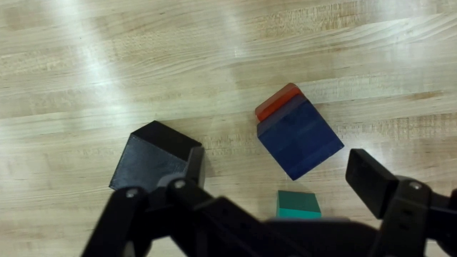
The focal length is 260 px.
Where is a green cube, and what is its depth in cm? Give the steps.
Location: (297, 205)
Edge pixels: (276, 203), (318, 206)
Span in the image = sqrt((318 - 276)**2 + (206 - 203)**2) = 42 px
Real span ~ 4.7 cm
Depth = focal length * real span / span in the image = 260 * 4.7 / 42 = 29.1 cm
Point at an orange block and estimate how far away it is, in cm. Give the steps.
Location: (289, 91)
Edge pixels: (255, 114), (299, 88)
Span in the image = sqrt((299 - 255)**2 + (114 - 88)**2) = 51 px
Real span ~ 5.0 cm
Depth = focal length * real span / span in the image = 260 * 5.0 / 51 = 25.5 cm
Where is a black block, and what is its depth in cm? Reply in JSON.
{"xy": [157, 150], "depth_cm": 25.9}
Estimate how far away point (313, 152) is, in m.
0.210
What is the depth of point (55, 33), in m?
0.317
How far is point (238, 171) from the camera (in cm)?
32.9
